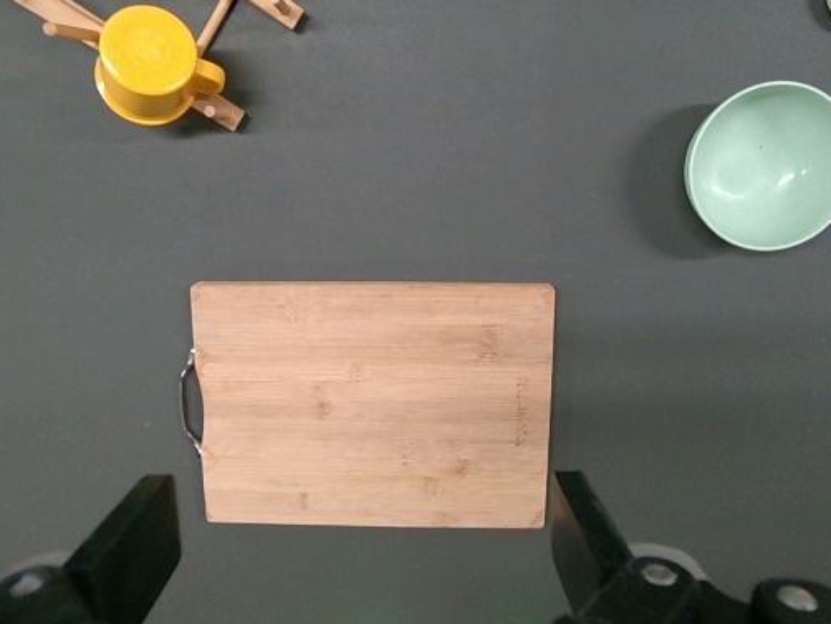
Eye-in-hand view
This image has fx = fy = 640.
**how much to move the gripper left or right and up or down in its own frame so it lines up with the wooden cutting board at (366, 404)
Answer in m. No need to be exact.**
It's 0.03 metres left and 0.10 metres down in the gripper's frame.

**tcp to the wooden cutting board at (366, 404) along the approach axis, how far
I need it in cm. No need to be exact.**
Approx. 43 centimetres.

